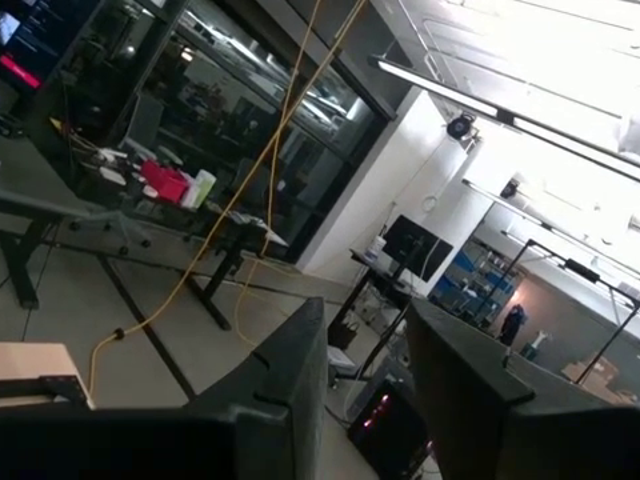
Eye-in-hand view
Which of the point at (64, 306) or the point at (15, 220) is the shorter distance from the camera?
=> point at (64, 306)
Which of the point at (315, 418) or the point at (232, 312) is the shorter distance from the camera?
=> point at (315, 418)
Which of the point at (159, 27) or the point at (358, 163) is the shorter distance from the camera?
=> point at (159, 27)
